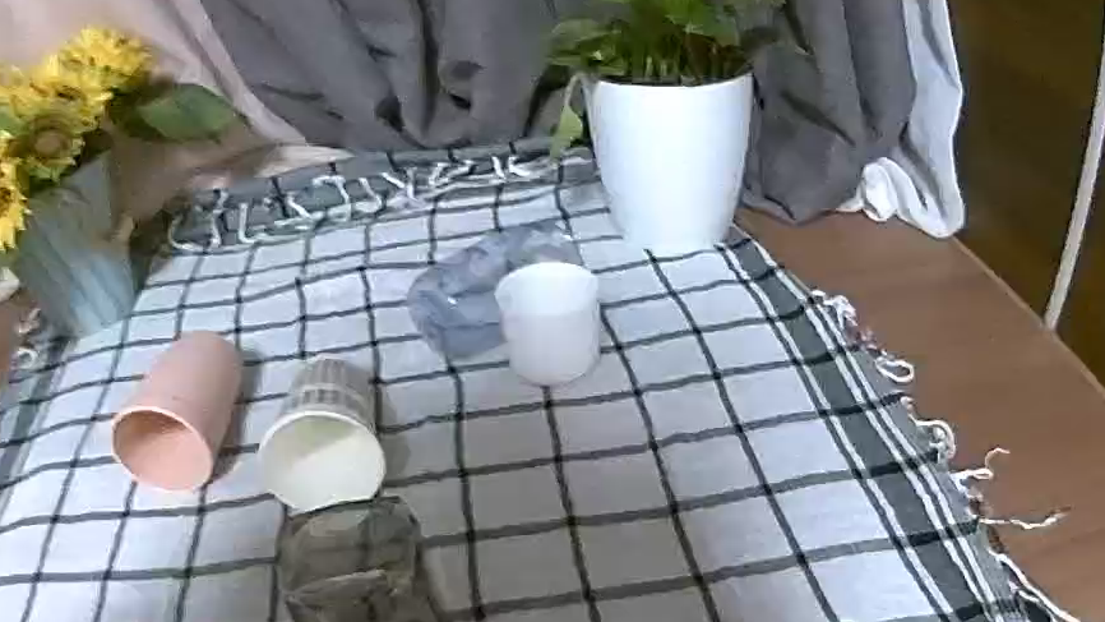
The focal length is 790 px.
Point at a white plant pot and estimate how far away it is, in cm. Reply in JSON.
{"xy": [673, 147], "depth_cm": 58.0}
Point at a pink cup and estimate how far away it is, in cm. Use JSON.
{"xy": [170, 429], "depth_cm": 50.2}
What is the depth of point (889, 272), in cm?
60.5
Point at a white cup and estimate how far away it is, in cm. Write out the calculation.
Pixel: (545, 298)
Edges: (542, 262), (562, 383)
Apparent span = sqrt((562 - 542)^2 + (383 - 262)^2) = 123 px
Real span ≈ 8.5 cm
Distance from the camera = focal length * real span / apparent span = 790 * 8.5 / 123 = 54.6 cm
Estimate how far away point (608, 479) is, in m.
0.467
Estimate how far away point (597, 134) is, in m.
0.619
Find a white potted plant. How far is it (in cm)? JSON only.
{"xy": [659, 55], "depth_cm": 57.8}
